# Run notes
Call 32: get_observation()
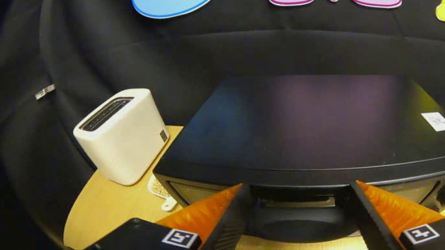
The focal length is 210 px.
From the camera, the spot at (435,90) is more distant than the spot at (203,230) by 13 inches.
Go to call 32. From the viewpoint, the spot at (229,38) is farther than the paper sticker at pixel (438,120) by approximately 15 inches.
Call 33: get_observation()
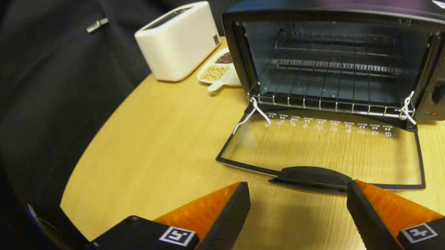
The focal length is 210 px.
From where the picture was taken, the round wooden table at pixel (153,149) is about 16 inches away.
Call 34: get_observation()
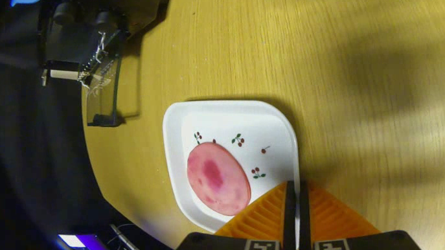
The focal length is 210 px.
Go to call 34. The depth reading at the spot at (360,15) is 4 inches.
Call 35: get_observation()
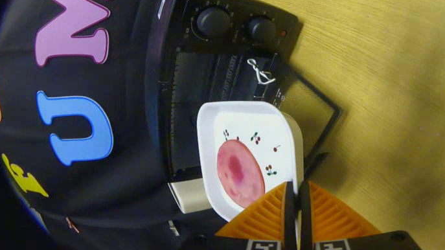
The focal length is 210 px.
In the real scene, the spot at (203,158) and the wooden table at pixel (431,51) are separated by 12 inches, point to point.
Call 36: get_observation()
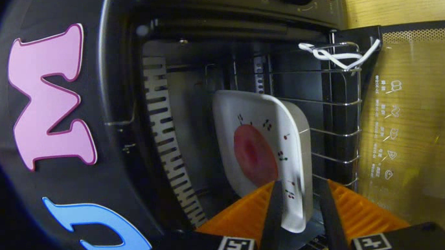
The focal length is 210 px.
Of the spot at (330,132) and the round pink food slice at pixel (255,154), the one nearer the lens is the spot at (330,132).
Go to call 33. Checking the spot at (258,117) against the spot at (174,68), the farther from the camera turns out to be the spot at (174,68).
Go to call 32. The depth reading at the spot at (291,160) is 6 inches.
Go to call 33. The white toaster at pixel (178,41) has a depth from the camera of 17 inches.
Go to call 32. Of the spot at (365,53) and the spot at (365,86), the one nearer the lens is the spot at (365,86).
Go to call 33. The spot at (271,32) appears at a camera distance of 13 inches.
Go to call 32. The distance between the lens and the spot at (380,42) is 16 inches.
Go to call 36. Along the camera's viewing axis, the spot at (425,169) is 5 inches out.
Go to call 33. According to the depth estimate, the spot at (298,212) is 9 inches from the camera.
